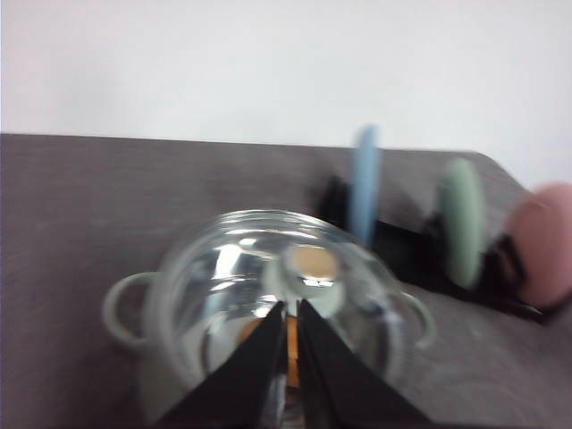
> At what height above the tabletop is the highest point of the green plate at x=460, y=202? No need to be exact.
Its top is 0.19 m up.
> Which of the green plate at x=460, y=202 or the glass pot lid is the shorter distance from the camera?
The glass pot lid is closest.
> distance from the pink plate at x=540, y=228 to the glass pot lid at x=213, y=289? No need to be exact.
Around 0.49 m.
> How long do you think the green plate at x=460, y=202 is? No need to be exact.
It comes to about 0.20 m.
